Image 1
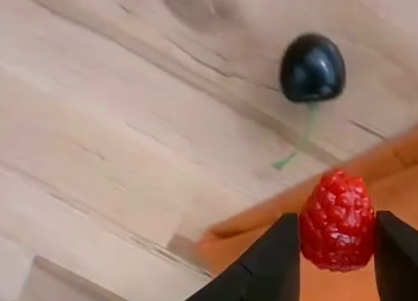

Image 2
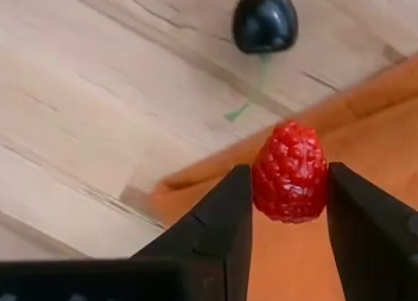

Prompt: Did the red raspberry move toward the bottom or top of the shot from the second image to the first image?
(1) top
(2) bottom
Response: 2

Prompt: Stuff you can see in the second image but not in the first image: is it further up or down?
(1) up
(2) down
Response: 2

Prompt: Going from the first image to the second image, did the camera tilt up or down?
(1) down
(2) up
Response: 1

